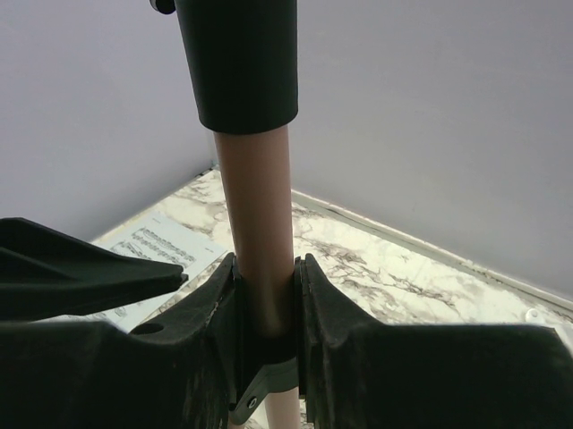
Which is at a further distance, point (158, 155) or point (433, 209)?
point (158, 155)

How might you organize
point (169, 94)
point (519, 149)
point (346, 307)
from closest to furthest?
point (346, 307)
point (519, 149)
point (169, 94)

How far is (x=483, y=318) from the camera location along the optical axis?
0.49 meters

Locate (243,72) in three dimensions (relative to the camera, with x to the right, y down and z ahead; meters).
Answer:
(-0.009, -0.030, 0.071)

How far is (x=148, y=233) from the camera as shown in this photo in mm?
658

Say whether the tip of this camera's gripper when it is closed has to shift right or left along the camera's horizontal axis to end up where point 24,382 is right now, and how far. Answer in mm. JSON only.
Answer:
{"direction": "left", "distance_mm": 18}

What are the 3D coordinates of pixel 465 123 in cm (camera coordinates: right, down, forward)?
(23.7, -12.6, 46.9)

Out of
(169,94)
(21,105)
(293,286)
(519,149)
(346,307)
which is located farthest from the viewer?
(169,94)

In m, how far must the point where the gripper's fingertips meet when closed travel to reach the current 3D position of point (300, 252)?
0.46

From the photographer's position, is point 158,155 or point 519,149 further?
point 158,155

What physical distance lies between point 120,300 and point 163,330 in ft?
0.20

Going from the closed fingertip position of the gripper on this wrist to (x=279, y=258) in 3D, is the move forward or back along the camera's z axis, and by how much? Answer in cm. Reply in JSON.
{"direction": "back", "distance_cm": 4.4}

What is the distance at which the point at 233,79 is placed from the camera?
2.84 inches

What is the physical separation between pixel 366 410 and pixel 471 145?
0.52m

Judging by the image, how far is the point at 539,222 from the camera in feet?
1.59

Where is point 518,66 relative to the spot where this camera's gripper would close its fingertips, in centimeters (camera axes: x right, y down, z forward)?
(26.9, -19.2, 24.8)

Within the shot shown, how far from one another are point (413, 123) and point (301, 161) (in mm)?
250

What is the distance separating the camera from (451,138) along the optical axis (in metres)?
0.49

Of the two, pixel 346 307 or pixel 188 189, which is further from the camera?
pixel 188 189

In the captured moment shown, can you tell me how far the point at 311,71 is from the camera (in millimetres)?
580

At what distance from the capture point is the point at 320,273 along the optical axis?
117mm

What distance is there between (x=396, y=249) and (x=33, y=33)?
0.66m

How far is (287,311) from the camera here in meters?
0.12

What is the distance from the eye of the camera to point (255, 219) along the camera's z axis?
0.10 m

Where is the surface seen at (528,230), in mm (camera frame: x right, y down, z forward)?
(344, 19, 498)

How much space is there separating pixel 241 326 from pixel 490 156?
47.1 cm

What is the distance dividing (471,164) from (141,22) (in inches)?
24.20
